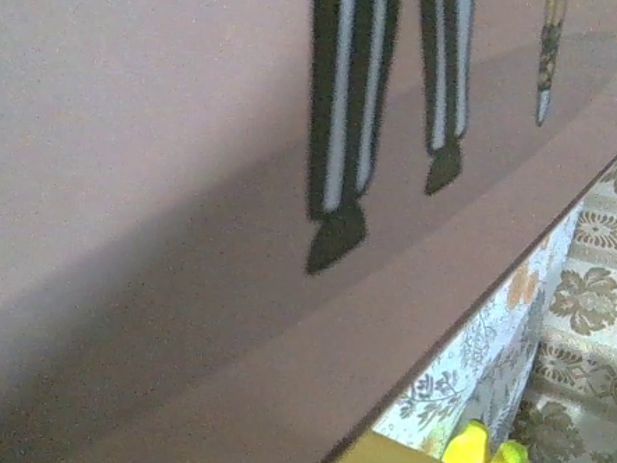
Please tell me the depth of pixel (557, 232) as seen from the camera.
around 46.1 cm
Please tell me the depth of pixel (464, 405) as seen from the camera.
around 37.5 cm
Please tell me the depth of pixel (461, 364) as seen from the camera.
around 34.6 cm
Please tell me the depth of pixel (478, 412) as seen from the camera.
around 40.9 cm
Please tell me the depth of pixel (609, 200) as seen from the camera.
around 55.2 cm
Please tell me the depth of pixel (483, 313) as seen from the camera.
around 35.6 cm
